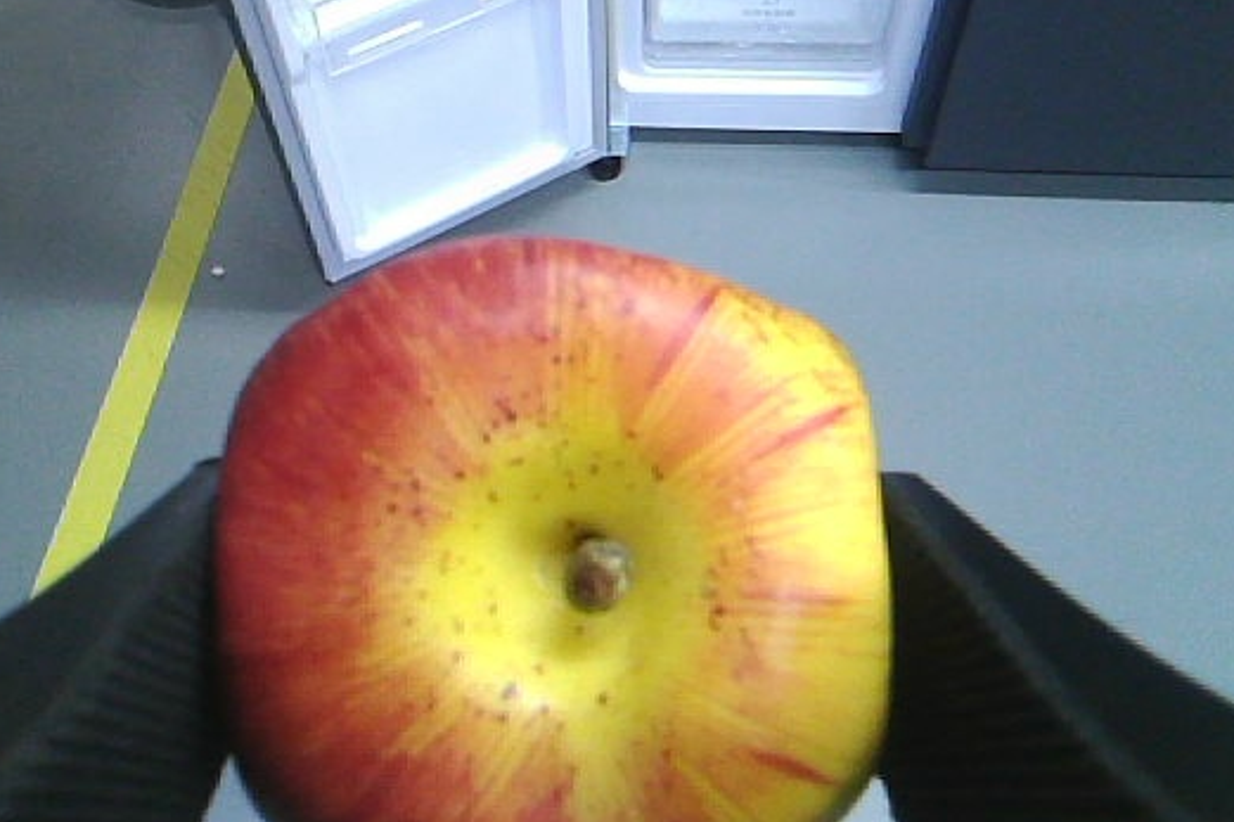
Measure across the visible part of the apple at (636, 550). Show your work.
Real span ≈ 5.6 cm
Edges: (216, 550), (884, 550)
Span in the image = 884 − 216 = 668 px
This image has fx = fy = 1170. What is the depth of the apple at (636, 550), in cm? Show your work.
Distance = focal length × real span ÷ span in the image = 1170 × 5.6 ÷ 668 = 9.8 cm
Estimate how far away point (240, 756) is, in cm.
10.4
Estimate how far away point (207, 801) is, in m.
0.105
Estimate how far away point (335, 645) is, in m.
0.082
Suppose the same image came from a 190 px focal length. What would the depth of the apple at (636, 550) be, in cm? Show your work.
Distance = focal length × real span ÷ span in the image = 190 × 5.6 ÷ 668 = 1.6 cm
